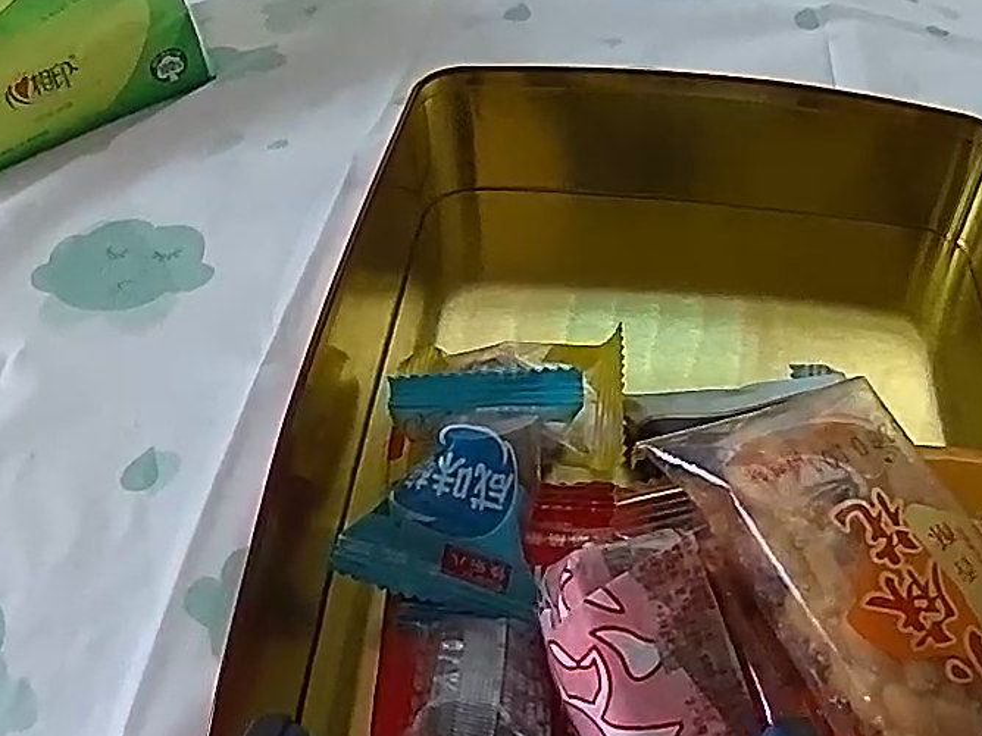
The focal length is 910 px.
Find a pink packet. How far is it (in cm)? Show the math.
Pixel: (637, 680)
Opposite edges: (565, 710), (733, 651)
Span in the image = √((733 - 565)² + (710 - 651)²) = 178 px
Actual span ≈ 3.1 cm
Depth = focal length × actual span / span in the image = 910 × 3.1 / 178 = 15.8 cm
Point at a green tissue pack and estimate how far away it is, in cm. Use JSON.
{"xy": [50, 55], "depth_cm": 28.6}
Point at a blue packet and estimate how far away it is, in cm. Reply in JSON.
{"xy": [462, 501], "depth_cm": 17.7}
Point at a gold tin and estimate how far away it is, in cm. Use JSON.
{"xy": [690, 134], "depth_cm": 24.8}
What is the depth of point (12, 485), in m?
0.230
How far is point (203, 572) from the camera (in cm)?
21.4
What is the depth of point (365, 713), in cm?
19.4
